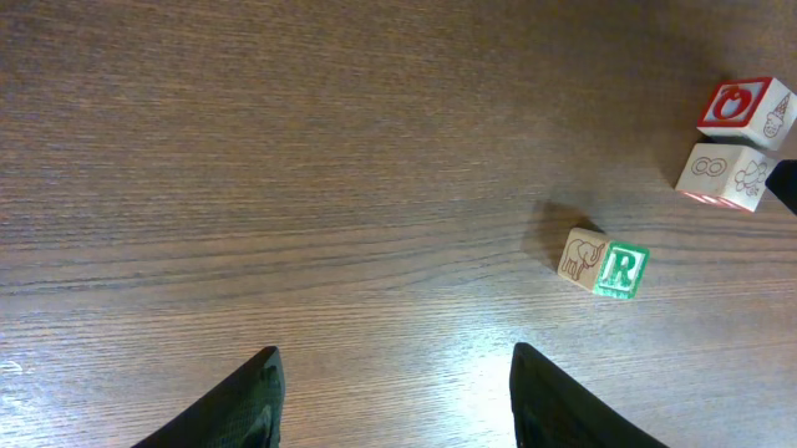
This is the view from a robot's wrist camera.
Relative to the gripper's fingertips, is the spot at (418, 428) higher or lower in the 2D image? lower
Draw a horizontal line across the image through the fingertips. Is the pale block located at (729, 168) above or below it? above
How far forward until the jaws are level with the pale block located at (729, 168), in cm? 15
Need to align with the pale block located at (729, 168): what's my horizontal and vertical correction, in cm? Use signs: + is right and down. (19, 0)
